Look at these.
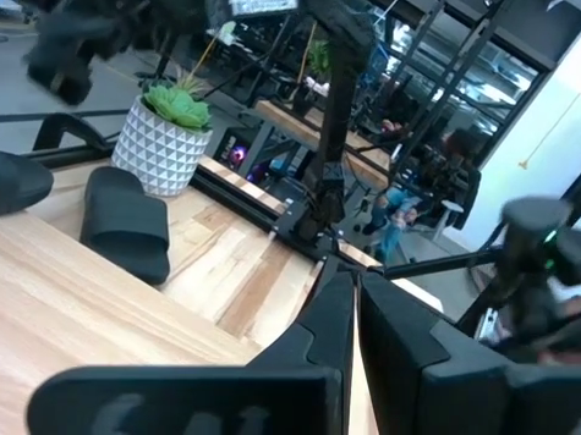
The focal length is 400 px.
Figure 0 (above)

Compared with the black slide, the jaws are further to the right in the image.
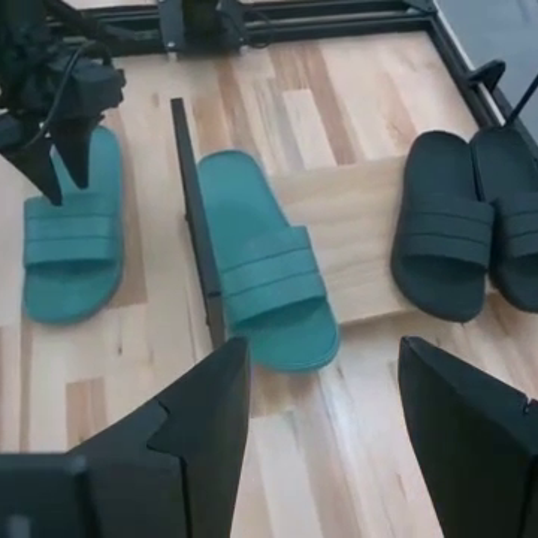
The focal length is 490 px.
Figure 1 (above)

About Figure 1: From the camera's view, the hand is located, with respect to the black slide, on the left.
